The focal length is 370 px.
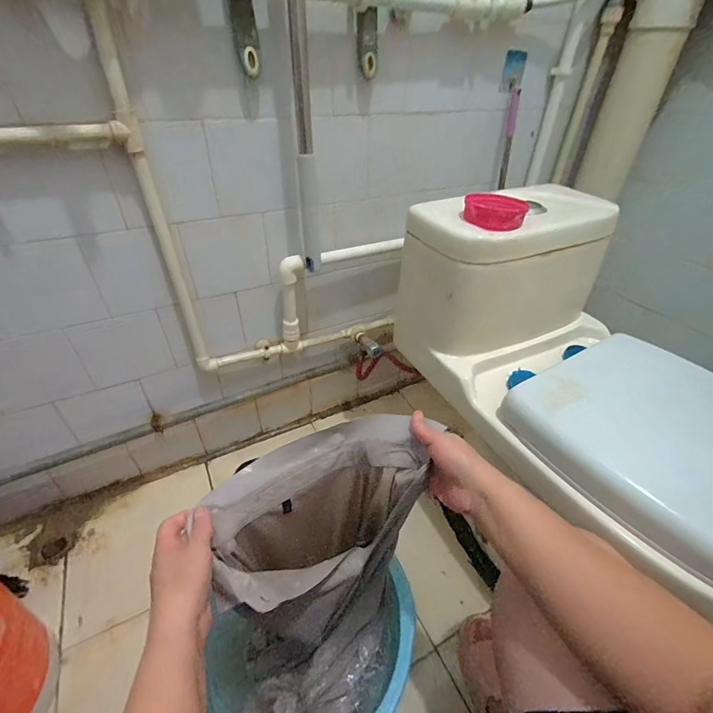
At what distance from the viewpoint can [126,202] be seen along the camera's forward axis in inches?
23.33

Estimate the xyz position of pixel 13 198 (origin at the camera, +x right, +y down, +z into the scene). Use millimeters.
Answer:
(-486, -224, 528)

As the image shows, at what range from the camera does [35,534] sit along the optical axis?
807 millimetres

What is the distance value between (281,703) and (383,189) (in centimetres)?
92.7

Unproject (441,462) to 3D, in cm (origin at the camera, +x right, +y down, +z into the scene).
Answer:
(9.1, 11.3, 39.5)

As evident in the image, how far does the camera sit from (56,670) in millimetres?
642

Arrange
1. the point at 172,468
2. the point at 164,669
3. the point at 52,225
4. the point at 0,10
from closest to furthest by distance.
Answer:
the point at 164,669, the point at 0,10, the point at 52,225, the point at 172,468

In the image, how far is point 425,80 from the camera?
724mm

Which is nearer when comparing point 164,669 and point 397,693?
point 164,669

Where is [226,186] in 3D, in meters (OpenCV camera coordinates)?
(-0.228, -0.298, 0.651)

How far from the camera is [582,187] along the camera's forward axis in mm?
1025

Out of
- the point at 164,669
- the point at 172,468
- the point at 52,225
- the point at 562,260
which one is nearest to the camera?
the point at 164,669

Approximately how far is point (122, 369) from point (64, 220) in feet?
0.97

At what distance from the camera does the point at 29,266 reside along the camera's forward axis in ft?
1.92

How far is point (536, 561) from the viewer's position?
339 millimetres

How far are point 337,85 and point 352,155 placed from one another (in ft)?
0.38

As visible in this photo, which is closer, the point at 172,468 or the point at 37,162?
the point at 37,162

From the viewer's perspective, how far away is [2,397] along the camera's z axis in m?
0.67

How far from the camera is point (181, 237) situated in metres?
0.65

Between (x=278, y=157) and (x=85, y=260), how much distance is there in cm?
36.9

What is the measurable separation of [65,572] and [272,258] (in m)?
0.77

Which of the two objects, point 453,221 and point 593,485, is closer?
point 593,485

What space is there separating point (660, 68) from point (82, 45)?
1072 mm
